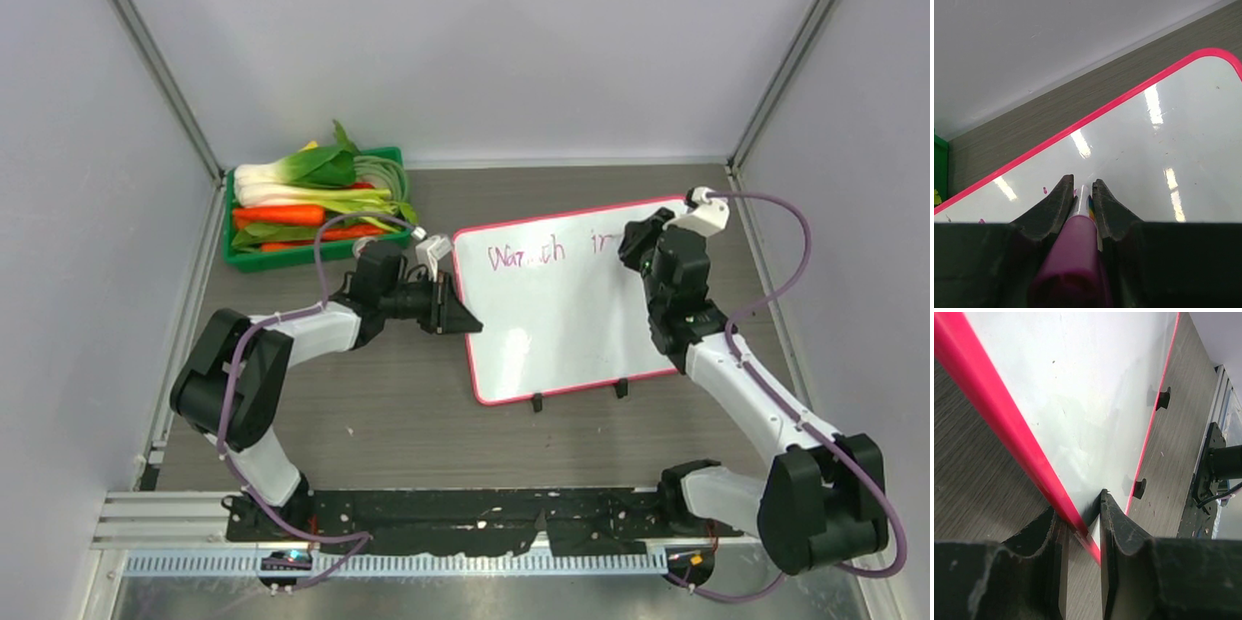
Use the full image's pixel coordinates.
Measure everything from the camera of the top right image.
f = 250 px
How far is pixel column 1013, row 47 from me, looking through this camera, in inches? 18.7
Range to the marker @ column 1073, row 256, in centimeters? 6.3
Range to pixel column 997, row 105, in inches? 23.4
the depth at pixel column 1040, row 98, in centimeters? 53.2
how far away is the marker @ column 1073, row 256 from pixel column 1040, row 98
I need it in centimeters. 50.1
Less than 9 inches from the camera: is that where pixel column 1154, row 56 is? Nope.
